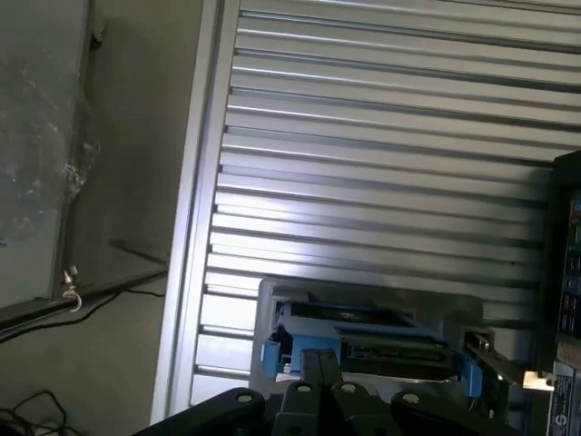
Estimate depth: the slatted table @ (x=363, y=135).
(a) 62.3 cm
(b) 20.1 cm
(c) 11.4 cm
(d) 35.4 cm

d

What's the distance between the grey holder @ (x=363, y=296) and the slatted table @ (x=363, y=135)?
(a) 10.1 cm
(b) 6.5 cm
(c) 4.2 cm
(d) 15.8 cm

d

depth check: the disk @ (x=380, y=350) beyond the spot at (x=318, y=230)?
(a) No
(b) Yes

a

Find the distance between the grey holder @ (x=363, y=296) and the camera.
(a) 17.3 cm
(b) 34.6 cm

b

